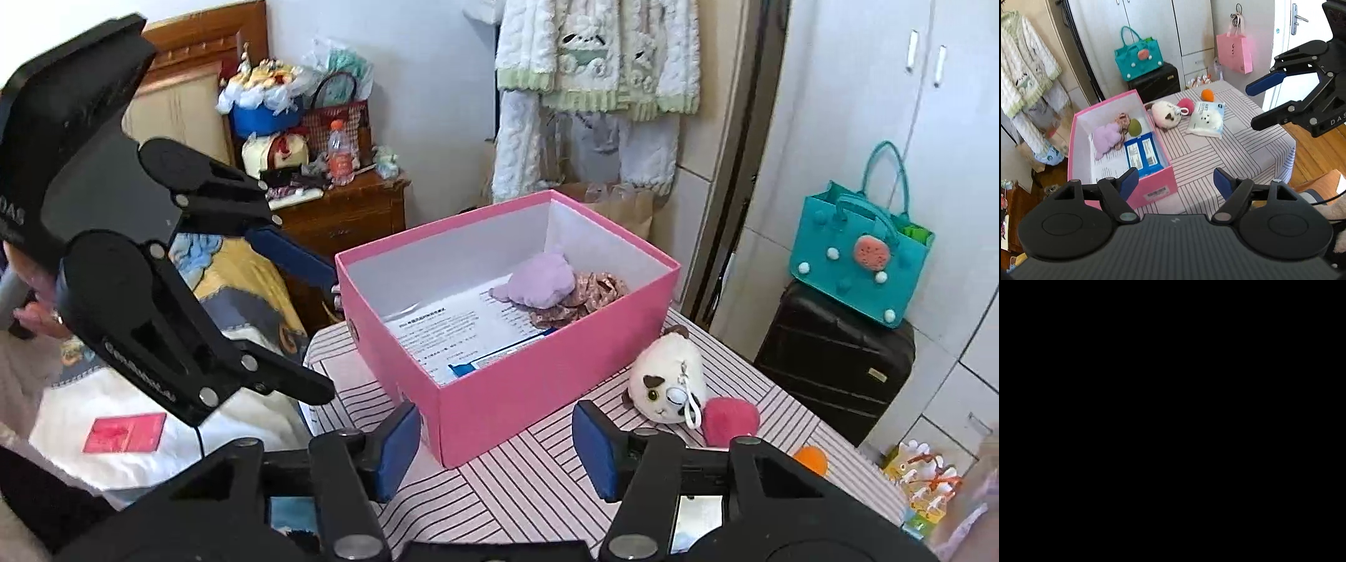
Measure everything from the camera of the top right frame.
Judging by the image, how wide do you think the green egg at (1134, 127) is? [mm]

37 millimetres.

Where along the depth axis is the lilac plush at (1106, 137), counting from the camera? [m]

0.383 metres.

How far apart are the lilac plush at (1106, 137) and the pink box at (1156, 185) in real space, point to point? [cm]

20.3 centimetres.

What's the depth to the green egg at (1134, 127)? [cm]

42.7 centimetres.

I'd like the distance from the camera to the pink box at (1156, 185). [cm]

25.9 centimetres.

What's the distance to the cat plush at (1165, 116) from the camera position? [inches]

16.2 inches.

